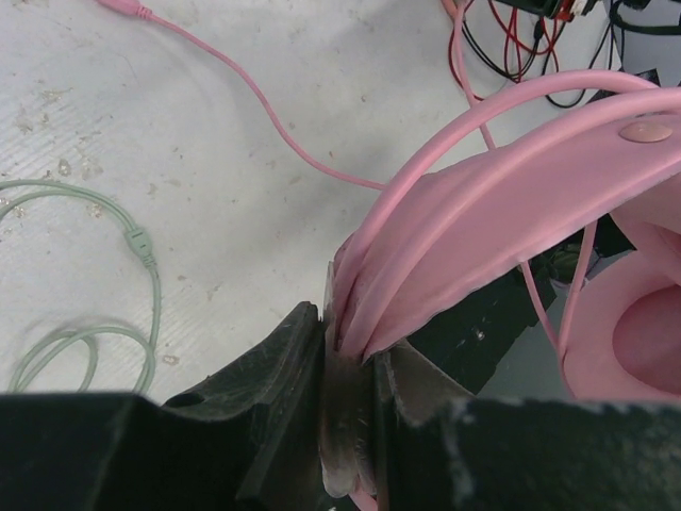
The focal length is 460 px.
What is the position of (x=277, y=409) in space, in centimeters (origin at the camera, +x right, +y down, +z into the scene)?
(-1.0, 2.3, 7.0)

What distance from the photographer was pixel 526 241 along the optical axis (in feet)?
0.321

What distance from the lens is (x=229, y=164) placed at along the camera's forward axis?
0.367 m

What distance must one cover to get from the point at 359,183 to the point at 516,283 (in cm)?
24.8

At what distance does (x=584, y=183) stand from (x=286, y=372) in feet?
0.247

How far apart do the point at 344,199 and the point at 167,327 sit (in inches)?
7.22

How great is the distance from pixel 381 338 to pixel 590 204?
2.11 inches

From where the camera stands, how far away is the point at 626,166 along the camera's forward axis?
3.89 inches

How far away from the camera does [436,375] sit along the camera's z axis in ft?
0.284

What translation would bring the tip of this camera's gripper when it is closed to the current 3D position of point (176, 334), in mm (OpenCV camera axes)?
(-127, 42, 208)

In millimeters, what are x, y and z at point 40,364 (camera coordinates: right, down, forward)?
(-201, 73, 314)

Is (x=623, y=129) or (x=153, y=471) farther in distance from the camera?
(x=623, y=129)

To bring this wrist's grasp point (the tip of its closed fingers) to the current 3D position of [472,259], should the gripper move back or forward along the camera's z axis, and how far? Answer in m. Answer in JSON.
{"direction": "back", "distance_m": 0.048}

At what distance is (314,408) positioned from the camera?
0.081 meters

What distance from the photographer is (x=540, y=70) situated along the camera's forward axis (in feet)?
1.755

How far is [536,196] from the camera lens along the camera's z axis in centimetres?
10.1

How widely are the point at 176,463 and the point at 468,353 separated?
1.676 feet

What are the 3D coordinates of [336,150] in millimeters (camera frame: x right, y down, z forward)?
(-3, -94, 413)

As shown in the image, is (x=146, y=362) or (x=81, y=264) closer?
(x=81, y=264)

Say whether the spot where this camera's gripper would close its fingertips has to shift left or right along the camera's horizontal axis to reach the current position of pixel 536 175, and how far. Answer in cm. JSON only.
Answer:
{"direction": "right", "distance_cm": 4.3}

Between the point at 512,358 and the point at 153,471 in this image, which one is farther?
the point at 512,358

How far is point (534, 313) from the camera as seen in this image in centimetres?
56.5

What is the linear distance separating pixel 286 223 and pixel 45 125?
180mm

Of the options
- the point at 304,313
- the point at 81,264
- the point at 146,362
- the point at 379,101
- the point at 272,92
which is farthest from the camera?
the point at 379,101

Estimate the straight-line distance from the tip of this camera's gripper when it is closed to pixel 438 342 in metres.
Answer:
0.362

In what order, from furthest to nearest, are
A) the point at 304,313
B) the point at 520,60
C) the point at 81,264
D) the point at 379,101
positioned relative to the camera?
the point at 520,60 → the point at 379,101 → the point at 81,264 → the point at 304,313

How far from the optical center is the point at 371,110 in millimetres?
428
